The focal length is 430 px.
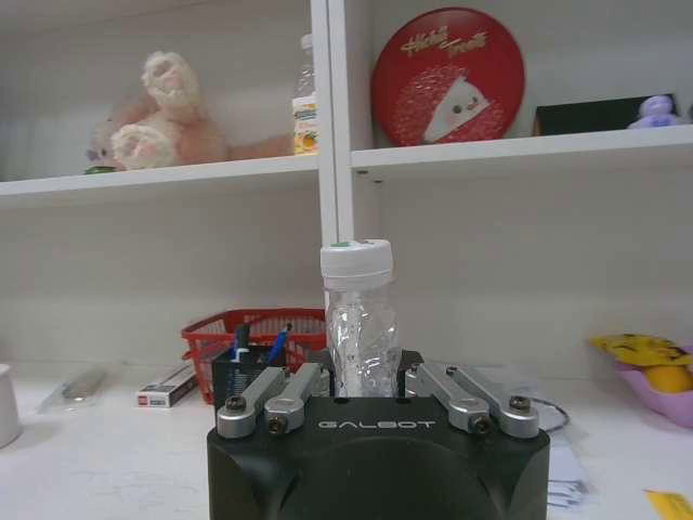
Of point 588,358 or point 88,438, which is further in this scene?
point 588,358

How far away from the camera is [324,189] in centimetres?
48.9

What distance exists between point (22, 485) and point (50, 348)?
1.757 feet

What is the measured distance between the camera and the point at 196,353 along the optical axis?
0.618 metres

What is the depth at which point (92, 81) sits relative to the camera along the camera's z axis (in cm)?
81.0

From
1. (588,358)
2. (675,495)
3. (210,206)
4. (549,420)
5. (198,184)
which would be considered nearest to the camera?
(675,495)

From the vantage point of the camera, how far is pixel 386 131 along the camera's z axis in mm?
628

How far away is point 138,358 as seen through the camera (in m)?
0.851

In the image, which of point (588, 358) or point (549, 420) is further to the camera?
point (588, 358)

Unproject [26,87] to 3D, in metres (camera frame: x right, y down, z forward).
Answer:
(-0.639, -0.354, 0.844)

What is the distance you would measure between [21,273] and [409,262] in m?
0.823

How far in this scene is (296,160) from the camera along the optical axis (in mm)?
493

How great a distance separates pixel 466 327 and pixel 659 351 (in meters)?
0.262

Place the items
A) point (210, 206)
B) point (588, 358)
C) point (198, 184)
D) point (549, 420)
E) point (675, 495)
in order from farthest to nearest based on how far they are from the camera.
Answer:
point (210, 206) > point (588, 358) > point (198, 184) > point (549, 420) > point (675, 495)

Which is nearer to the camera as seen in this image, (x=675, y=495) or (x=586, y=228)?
(x=675, y=495)

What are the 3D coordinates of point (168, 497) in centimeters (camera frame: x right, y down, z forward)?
(-17.5, 23.6, 41.9)

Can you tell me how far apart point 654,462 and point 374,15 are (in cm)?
71.8

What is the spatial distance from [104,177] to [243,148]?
0.747 feet

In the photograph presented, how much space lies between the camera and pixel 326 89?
1.568ft

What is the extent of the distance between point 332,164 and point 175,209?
17.28 inches

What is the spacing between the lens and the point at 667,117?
450mm

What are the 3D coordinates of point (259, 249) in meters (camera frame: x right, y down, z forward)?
(-0.152, -0.024, 0.771)

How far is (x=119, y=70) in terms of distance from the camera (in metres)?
0.794
